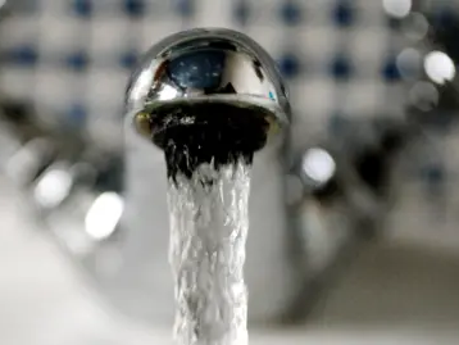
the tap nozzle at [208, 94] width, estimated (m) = 0.030
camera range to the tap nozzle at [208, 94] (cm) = 24.5
